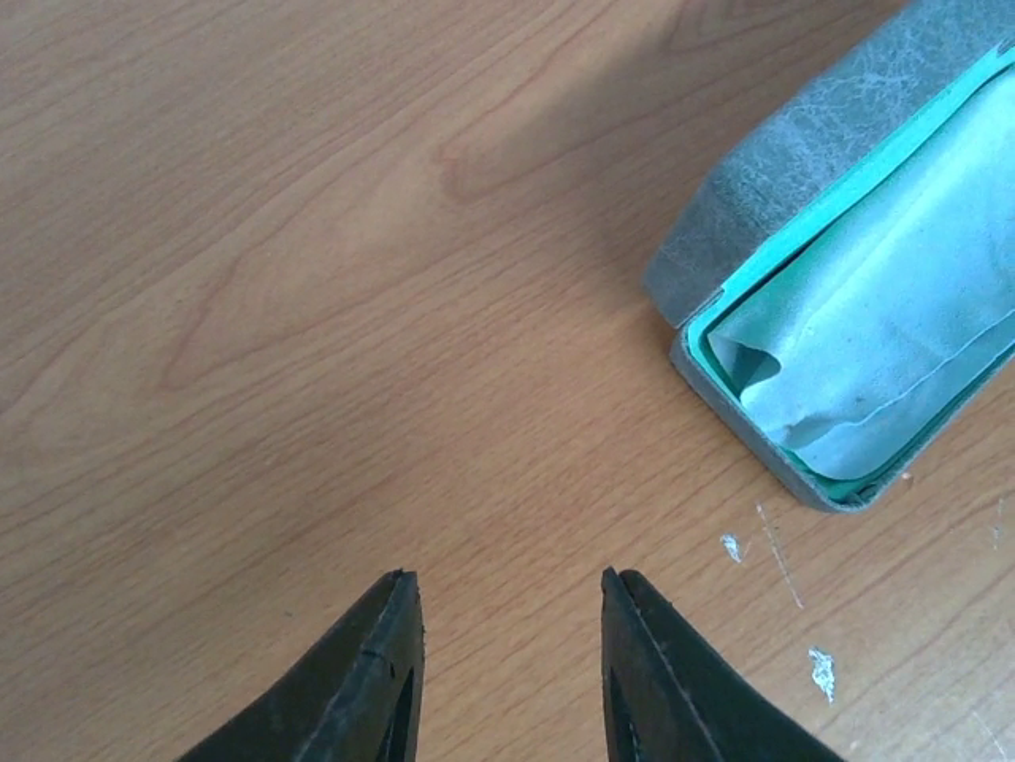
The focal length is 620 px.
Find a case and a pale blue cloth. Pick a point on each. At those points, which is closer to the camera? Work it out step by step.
Case: pixel (762, 191), depth ≈ 10.7 cm
Pale blue cloth: pixel (888, 318), depth ≈ 18.1 cm
Compare the depths: 10.7 < 18.1
Answer: case
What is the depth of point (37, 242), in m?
0.20
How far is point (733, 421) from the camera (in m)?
0.17
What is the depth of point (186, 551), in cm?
17.3
